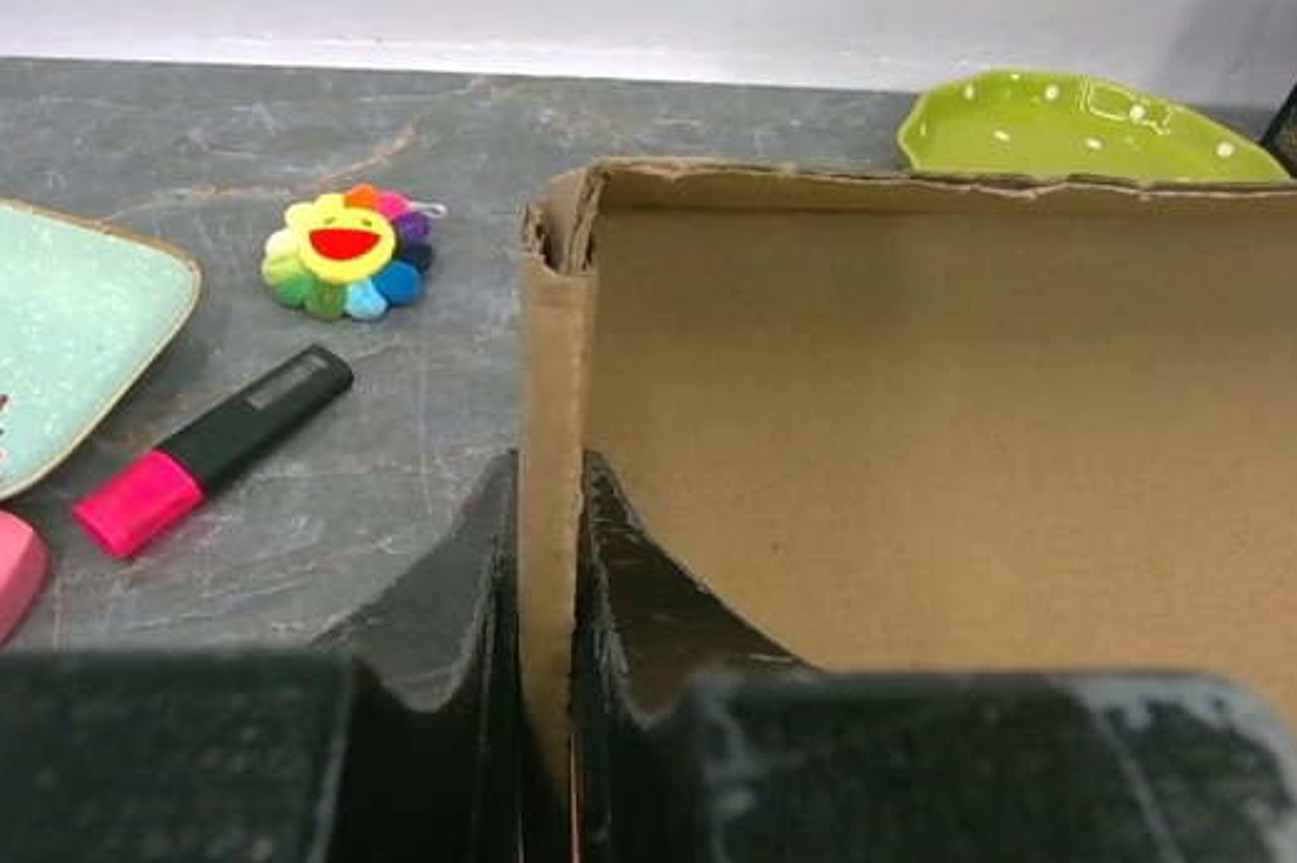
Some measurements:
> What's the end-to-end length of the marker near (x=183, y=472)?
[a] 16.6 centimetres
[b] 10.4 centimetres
b
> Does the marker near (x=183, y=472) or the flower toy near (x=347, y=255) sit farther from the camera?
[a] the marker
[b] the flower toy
b
